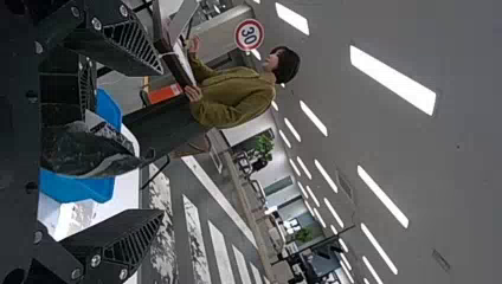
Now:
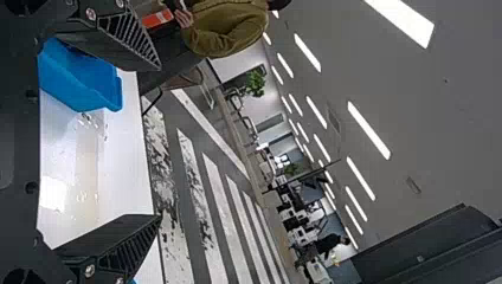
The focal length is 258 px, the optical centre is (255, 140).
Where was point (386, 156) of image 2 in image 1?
[404, 225]
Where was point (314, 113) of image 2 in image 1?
[323, 176]
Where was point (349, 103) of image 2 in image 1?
[360, 168]
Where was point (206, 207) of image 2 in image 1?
[209, 283]
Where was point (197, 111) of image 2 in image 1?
[204, 176]
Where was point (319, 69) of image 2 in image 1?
[325, 133]
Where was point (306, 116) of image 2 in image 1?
[315, 179]
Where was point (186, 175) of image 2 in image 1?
[189, 247]
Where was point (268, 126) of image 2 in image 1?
[276, 188]
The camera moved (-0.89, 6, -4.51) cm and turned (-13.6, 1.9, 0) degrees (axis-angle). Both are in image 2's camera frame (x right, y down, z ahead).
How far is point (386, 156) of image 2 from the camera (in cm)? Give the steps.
Same point in image 1: (404, 225)
Lens distortion: small
With the camera's turn undone = (404, 225) rotated by (13.6, -1.9, 0) degrees = (386, 160)
Disparity in y = 160 − 156 = 4 px, too small to triangulate
Estimated depth ≈ 431.3 cm
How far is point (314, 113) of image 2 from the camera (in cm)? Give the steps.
Same point in image 1: (323, 176)
Lens distortion: small
With the camera's turn undone = (323, 176) rotated by (13.6, -1.9, 0) degrees = (314, 114)
Disparity in y = 114 − 113 = 1 px, too small to triangulate
Estimated depth ≈ 735.3 cm
